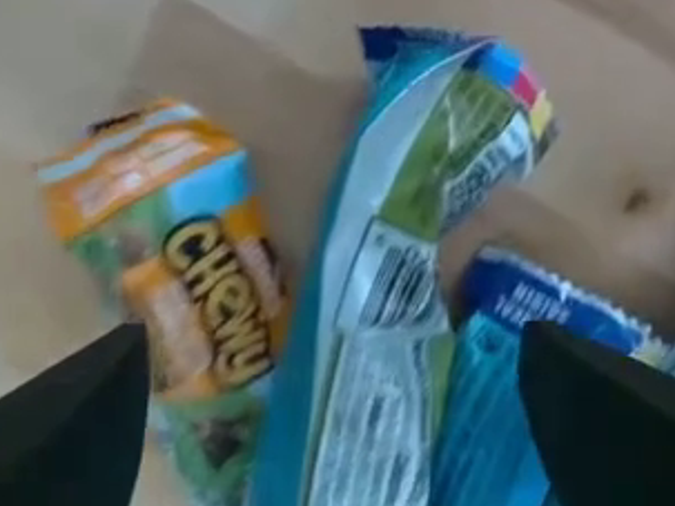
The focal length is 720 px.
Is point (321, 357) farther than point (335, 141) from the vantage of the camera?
No

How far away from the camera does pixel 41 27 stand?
133mm

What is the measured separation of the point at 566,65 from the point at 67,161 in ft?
0.285

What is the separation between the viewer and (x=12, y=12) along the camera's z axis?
0.132m

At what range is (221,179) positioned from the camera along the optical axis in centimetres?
12.6

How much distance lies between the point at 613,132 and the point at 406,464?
0.227ft

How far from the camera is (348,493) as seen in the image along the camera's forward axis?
12.2cm

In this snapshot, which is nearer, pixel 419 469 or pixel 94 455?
pixel 94 455

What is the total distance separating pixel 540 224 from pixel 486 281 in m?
0.015

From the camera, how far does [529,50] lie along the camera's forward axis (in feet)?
0.424

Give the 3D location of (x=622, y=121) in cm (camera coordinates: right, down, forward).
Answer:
(5.1, -2.3, 13.2)

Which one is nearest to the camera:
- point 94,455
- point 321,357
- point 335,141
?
point 94,455

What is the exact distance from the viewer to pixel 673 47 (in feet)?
0.418

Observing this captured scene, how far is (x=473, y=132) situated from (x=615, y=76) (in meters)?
0.039

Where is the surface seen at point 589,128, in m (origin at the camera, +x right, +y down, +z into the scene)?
(0.045, -0.022, 0.133)

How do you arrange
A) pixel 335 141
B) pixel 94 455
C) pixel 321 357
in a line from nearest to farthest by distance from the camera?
1. pixel 94 455
2. pixel 321 357
3. pixel 335 141

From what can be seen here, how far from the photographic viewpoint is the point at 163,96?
0.446ft

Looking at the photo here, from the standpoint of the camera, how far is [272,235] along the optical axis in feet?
0.469

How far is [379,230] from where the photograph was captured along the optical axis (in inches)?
4.25

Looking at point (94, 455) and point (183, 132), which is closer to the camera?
point (94, 455)

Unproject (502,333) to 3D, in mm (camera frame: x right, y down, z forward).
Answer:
(29, 14, 134)

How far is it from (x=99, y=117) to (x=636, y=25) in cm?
9.9

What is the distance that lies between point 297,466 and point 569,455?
0.046 meters
